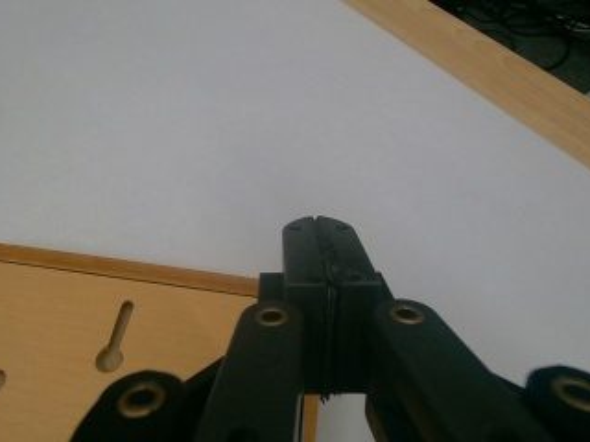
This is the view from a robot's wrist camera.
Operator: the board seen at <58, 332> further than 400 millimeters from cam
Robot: No.
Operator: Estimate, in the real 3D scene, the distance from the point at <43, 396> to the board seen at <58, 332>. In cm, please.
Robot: 2.5 centimeters.
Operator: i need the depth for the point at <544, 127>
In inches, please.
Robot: 11.7 inches.
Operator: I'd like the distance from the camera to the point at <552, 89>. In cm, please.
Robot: 32.3 centimeters.
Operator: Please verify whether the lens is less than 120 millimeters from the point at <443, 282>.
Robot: No.
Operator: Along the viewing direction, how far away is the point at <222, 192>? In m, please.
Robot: 0.232 meters.
